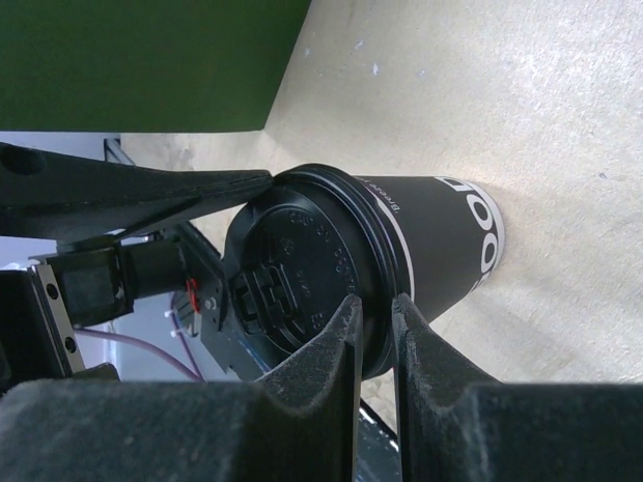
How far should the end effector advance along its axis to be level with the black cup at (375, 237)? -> Around 19 millimetres forward.
